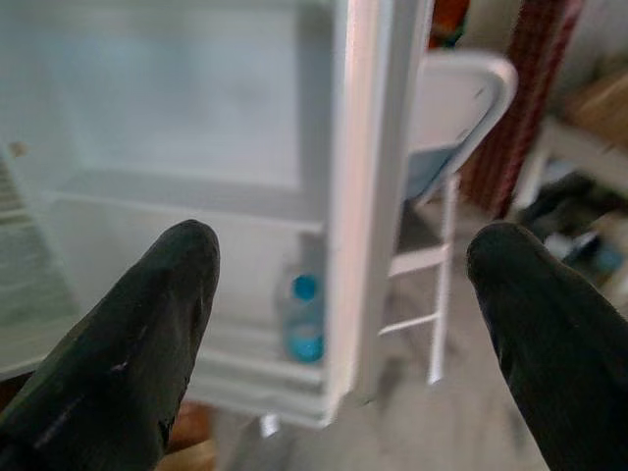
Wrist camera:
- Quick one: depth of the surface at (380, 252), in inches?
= 17.2
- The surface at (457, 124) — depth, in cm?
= 61.8
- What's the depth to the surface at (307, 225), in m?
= 0.370
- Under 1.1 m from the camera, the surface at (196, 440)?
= yes
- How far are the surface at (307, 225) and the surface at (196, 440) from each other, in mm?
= 641
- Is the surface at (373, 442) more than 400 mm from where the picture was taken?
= yes
